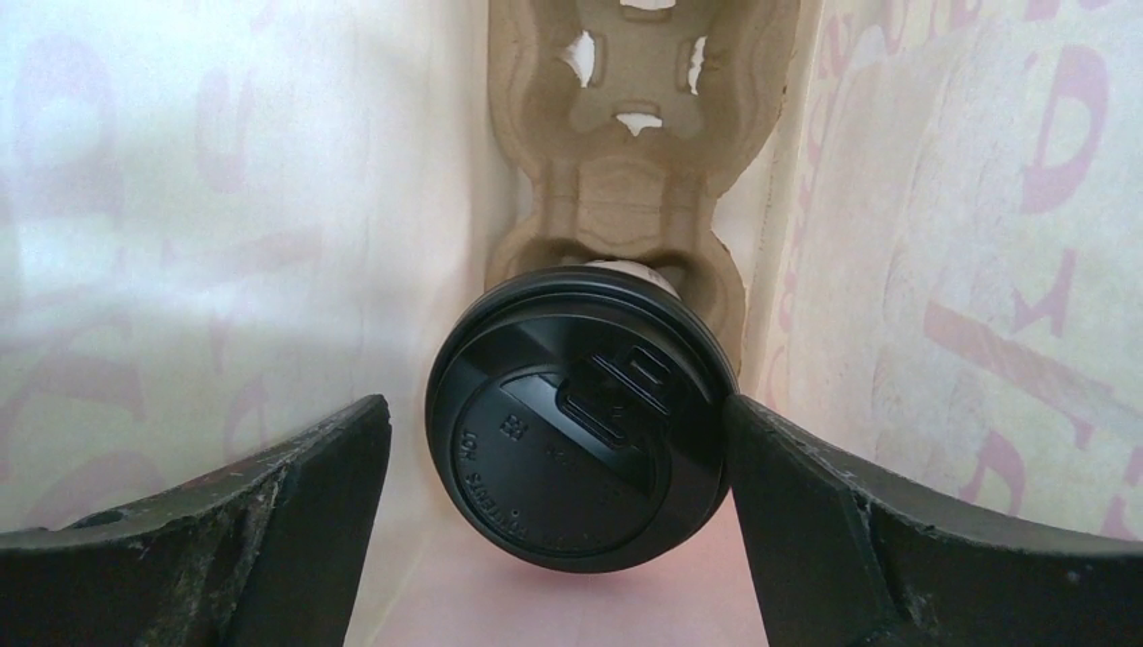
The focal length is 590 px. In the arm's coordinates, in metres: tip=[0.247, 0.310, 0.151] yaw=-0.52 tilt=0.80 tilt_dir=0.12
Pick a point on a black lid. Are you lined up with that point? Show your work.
Black lid: pixel (581, 380)
Where the gripper would land if lowered straight down: (556, 407)
Offset right in the picture ≈ 0.006 m
Offset up in the picture ≈ 0.007 m
Picture right, in the arm's axes = (cos(yaw), sin(yaw)) = (cos(-0.52), sin(-0.52)) = (0.868, -0.497)
Picture up, in the arm's axes = (-sin(yaw), cos(yaw)) = (0.497, 0.868)
Move = offset right * picture right + offset up * picture up = 0.006 * (0.868, -0.497) + 0.007 * (0.497, 0.868) = (0.009, 0.003) m
Target = tip + move = (0.247, 0.310) + (0.009, 0.003) = (0.256, 0.313) m
Length of the move = sqrt(0.009^2 + 0.003^2) = 0.009 m
Lined up (within 0.02 m)? 0.009 < 0.02, so yes
